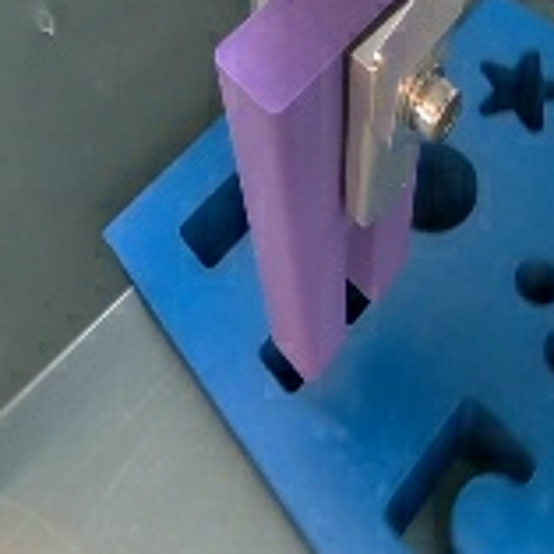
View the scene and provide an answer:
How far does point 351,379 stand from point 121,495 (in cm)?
12.8

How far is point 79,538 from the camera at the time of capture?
27.1 cm

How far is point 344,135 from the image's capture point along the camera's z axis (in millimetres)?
126

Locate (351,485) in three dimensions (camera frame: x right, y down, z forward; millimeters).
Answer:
(28, 58, 204)

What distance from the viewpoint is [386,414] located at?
0.21m

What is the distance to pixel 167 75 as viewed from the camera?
0.999 ft

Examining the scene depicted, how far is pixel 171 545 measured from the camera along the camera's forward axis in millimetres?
260

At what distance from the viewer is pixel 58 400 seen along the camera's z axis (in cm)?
30.6

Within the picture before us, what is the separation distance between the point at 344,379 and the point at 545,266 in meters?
0.09

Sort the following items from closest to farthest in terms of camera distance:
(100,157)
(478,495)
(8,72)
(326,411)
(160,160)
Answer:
(478,495) → (326,411) → (8,72) → (100,157) → (160,160)

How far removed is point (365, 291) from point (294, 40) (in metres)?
0.09

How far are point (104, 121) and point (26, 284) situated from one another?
0.249ft

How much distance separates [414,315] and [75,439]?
0.18 metres

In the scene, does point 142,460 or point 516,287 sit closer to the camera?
point 516,287

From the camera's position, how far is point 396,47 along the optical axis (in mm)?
107

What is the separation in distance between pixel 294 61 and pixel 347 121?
1.7 cm

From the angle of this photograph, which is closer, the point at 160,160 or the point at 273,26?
the point at 273,26

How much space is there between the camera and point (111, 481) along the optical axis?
0.28 m

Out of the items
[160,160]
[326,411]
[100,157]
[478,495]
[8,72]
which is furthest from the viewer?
[160,160]

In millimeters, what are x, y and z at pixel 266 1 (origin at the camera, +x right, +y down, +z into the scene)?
(-2, -45, 120)

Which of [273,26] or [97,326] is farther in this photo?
[97,326]

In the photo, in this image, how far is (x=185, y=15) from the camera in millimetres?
299

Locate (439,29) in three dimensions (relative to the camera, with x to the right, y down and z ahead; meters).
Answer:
(0.032, -0.037, 0.105)
